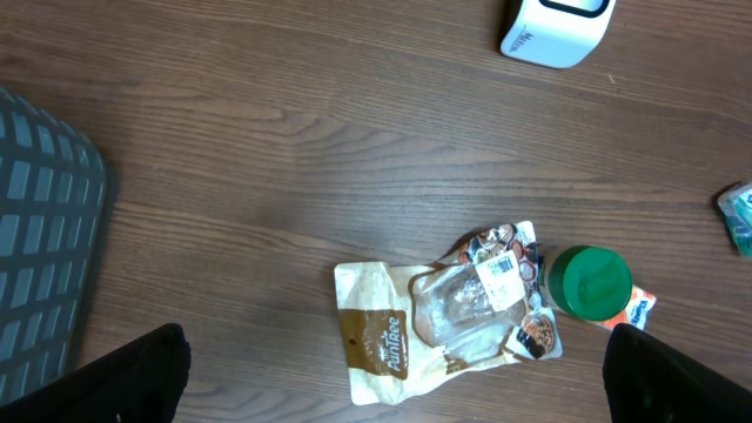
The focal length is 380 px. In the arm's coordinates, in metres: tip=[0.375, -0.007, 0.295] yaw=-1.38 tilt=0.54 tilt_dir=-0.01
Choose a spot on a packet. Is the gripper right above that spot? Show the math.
Packet: at (444, 319)
Going straight down, the gripper lands at: (343, 268)
Error right in the picture ~ 0.102 m
Error up in the picture ~ -0.051 m
Picture right, in the arm's axes = (cos(yaw), sin(yaw)) = (cos(-1.38), sin(-1.38)) = (0.190, -0.982)
Picture up, in the arm's axes = (-sin(yaw), cos(yaw)) = (0.982, 0.190)
Move = error right * picture right + error up * picture up = 0.102 * (0.190, -0.982) + (-0.051) * (0.982, 0.190) = (-0.031, -0.110) m
Target = tip + move = (0.375, -0.007) + (-0.031, -0.110) = (0.344, -0.117) m
Length of the move = sqrt((-0.031)**2 + (-0.110)**2) = 0.114 m
Lined up (within 0.02 m)? 0.114 >= 0.02, so no
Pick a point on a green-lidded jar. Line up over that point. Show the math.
Green-lidded jar: at (585, 275)
Going straight down, the gripper lands at: (343, 268)
Error right in the picture ~ 0.211 m
Error up in the picture ~ -0.003 m
Picture right, in the arm's axes = (cos(yaw), sin(yaw)) = (cos(-1.38), sin(-1.38)) = (0.190, -0.982)
Picture up, in the arm's axes = (-sin(yaw), cos(yaw)) = (0.982, 0.190)
Move = error right * picture right + error up * picture up = 0.211 * (0.190, -0.982) + (-0.003) * (0.982, 0.190) = (0.037, -0.208) m
Target = tip + move = (0.375, -0.007) + (0.037, -0.208) = (0.412, -0.215) m
Length of the move = sqrt(0.037**2 + (-0.208)**2) = 0.211 m
Lined up already (within 0.02 m)? 0.211 >= 0.02, so no
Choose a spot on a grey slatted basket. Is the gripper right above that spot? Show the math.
Grey slatted basket: at (55, 174)
Going straight down, the gripper lands at: (343, 268)
Error right in the picture ~ -0.209 m
Error up in the picture ~ 0.071 m
Picture right, in the arm's axes = (cos(yaw), sin(yaw)) = (cos(-1.38), sin(-1.38)) = (0.190, -0.982)
Picture up, in the arm's axes = (-sin(yaw), cos(yaw)) = (0.982, 0.190)
Move = error right * picture right + error up * picture up = -0.209 * (0.190, -0.982) + 0.071 * (0.982, 0.190) = (0.030, 0.219) m
Target = tip + move = (0.375, -0.007) + (0.030, 0.219) = (0.405, 0.212) m
Length of the move = sqrt(0.030**2 + 0.219**2) = 0.221 m
Lined up (within 0.02 m)? 0.221 >= 0.02, so no
